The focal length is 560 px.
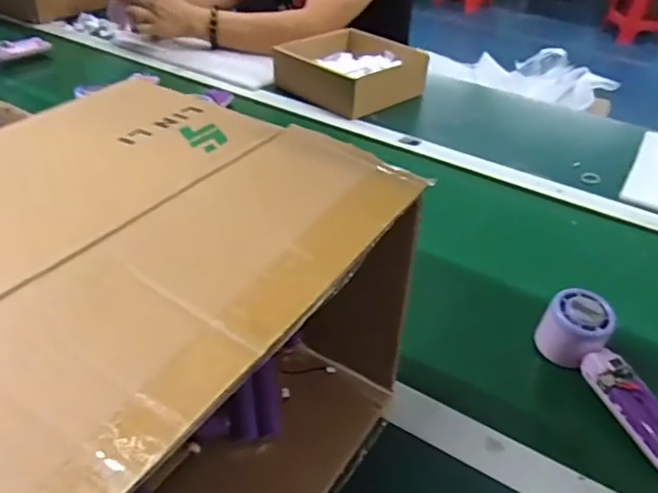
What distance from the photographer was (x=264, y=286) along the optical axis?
270mm

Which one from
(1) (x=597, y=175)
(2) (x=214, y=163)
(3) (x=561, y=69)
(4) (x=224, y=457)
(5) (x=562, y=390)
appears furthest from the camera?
(3) (x=561, y=69)

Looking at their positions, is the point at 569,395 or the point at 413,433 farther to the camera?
the point at 569,395

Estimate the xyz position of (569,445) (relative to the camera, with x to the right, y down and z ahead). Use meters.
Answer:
(0.230, 0.191, 0.530)

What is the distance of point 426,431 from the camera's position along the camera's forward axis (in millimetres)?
450

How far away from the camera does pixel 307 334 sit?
517mm

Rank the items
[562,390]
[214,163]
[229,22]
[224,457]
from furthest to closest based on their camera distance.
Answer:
[229,22]
[562,390]
[224,457]
[214,163]

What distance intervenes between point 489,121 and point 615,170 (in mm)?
215

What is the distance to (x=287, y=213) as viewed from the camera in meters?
0.316

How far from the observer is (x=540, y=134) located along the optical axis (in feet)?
2.959

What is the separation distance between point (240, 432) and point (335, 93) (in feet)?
2.113

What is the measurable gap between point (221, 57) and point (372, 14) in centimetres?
34.0

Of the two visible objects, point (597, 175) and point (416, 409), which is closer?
point (416, 409)

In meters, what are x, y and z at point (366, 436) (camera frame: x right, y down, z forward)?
(0.030, 0.153, 0.446)

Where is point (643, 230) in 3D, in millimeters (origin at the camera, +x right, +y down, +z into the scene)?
(395, -20, 700)

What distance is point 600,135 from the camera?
2.873 ft

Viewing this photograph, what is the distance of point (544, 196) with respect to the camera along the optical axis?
755 mm

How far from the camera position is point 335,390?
46.9 cm

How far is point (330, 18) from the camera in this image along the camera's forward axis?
1108 millimetres

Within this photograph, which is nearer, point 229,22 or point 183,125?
point 183,125

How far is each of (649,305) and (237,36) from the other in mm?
859

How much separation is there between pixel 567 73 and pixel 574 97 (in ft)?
0.625

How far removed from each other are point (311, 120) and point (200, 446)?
63.3cm
